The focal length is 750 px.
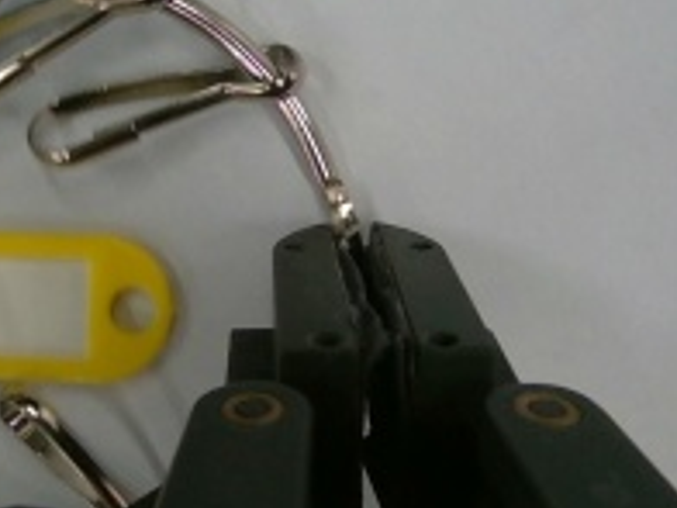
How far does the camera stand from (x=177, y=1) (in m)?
0.106

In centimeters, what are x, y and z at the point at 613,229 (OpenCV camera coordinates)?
(4.0, -0.4, 11.1)

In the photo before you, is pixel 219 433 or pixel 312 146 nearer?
pixel 219 433

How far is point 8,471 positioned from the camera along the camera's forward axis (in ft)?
0.373

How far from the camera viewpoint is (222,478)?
6.0cm

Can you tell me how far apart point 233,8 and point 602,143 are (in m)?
0.056

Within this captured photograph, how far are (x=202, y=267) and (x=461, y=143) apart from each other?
42 millimetres

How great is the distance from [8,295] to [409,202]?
0.061 meters

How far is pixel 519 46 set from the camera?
0.108 meters

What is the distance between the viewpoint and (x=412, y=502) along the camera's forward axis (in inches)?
3.16

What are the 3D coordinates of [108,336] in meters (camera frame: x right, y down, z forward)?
(-0.034, 0.012, 0.109)

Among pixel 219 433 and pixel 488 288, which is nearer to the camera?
pixel 219 433

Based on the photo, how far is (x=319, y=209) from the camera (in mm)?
110

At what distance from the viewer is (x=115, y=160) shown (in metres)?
0.109

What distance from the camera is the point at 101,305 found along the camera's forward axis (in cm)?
10.9
